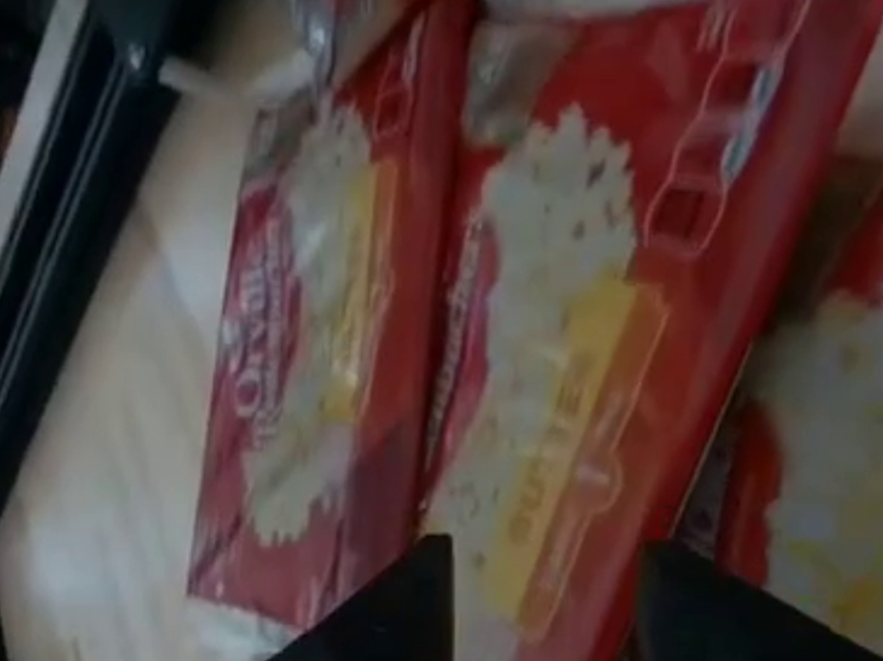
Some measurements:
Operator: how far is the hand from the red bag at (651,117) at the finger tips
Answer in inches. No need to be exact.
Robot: 3 inches
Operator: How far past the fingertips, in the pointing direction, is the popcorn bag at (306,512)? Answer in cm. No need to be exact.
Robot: 8 centimeters
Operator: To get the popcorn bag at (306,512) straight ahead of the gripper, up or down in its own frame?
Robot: down
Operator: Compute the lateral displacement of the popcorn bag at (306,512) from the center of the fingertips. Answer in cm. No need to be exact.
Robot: 6 centimeters to the left
